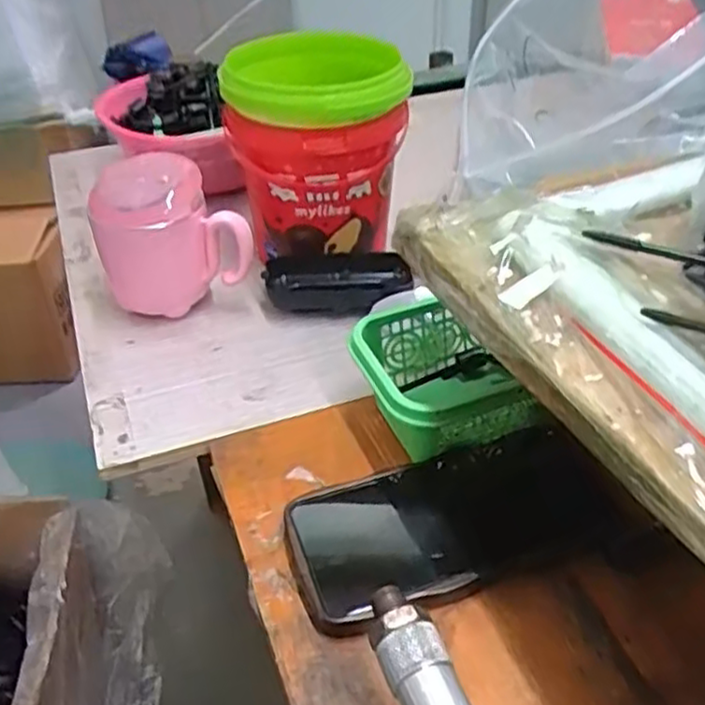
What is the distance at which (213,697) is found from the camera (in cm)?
125.4

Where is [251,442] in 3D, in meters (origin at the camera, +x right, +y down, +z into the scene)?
(-0.060, 0.054, 0.431)

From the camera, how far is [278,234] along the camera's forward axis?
54.0cm

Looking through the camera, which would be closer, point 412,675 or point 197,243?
point 412,675

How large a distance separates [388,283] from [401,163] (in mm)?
385

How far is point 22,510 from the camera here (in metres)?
0.755

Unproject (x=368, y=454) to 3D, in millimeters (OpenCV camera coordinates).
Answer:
(10, 60, 427)

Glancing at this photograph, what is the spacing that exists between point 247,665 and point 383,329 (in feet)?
3.359

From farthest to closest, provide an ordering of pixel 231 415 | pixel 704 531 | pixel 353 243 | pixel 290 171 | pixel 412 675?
1. pixel 353 243
2. pixel 290 171
3. pixel 231 415
4. pixel 412 675
5. pixel 704 531

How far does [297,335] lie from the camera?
1.687 feet

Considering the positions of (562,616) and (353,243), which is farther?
(353,243)

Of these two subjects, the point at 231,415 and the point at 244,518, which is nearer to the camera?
the point at 244,518

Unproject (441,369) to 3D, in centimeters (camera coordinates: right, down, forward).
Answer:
(5.7, 1.1, 46.5)

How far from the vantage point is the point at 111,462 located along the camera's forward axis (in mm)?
428

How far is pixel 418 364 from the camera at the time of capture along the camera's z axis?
1.505ft

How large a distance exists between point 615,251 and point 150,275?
372 mm

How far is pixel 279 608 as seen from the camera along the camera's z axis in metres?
0.347

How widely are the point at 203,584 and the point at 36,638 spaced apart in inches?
27.10

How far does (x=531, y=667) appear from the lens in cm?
32.4

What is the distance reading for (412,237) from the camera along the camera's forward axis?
0.354 m

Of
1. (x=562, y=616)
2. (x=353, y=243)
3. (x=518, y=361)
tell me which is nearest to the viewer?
(x=518, y=361)

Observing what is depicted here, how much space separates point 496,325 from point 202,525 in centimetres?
110.6

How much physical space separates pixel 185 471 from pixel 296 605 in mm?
1028
